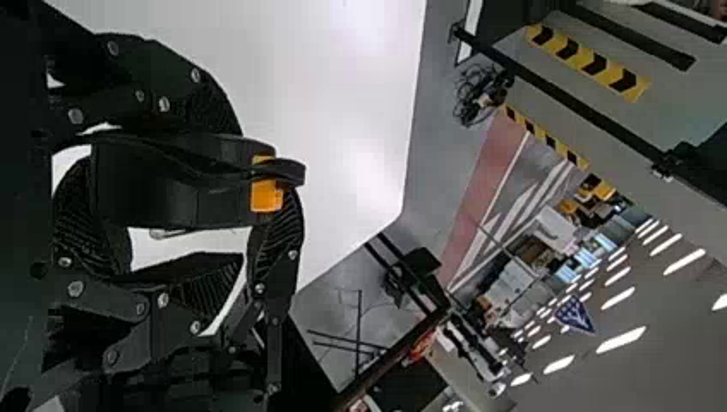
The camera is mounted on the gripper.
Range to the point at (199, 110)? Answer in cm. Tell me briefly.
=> From the lens, the point at (199, 110) is about 17.1 centimetres away.
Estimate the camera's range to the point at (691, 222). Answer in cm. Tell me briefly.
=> The z-distance from the camera to the point at (691, 222) is 215.4 centimetres.
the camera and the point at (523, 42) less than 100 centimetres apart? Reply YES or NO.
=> NO.
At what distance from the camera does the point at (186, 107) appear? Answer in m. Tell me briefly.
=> From the viewpoint of this photo, the point at (186, 107) is 0.163 metres away.
